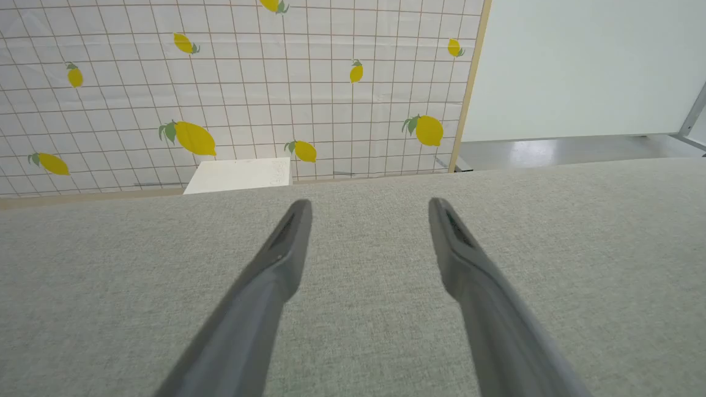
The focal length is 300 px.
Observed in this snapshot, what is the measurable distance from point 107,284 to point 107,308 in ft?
0.07

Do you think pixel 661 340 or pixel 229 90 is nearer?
pixel 661 340

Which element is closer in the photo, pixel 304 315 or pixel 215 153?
pixel 304 315

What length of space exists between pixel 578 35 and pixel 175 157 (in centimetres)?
126.9

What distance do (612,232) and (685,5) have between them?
1.37 meters

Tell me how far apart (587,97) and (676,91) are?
45.4 centimetres

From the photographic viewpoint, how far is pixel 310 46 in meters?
0.66

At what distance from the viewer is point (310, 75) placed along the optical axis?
693mm

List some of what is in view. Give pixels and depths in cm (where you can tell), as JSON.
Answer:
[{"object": "cloth backdrop", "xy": [213, 69], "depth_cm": 65.1}, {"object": "slanted metal leg", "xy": [697, 109]}, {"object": "plain white panel", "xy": [593, 58], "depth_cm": 98.3}]

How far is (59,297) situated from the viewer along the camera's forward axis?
0.561ft

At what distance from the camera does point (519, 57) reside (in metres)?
0.94

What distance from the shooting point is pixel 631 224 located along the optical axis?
0.23 m

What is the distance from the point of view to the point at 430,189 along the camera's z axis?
11.01 inches

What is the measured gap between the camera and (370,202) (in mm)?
258

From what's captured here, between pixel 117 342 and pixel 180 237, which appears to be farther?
pixel 180 237

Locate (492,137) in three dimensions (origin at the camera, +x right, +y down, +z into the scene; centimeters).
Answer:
(51.8, -22.6, 110.1)

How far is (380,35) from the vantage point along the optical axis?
2.183 ft

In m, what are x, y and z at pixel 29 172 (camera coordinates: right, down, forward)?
(-0.794, -0.062, 0.712)
